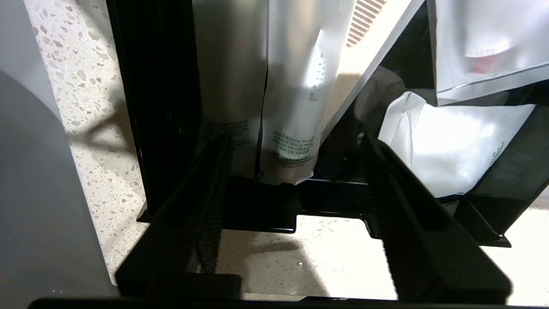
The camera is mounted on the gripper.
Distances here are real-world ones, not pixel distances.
> how far is it the point at [300, 234] to the point at [523, 64]
Reply in plain English.
I get 174 millimetres.
> how far is it the point at [80, 65] to the point at [297, 134]
Reply in plain English.
I get 128 millimetres.
> how far is it the point at [446, 183] to the point at [387, 129]
Reply in plain English.
I get 52 millimetres.
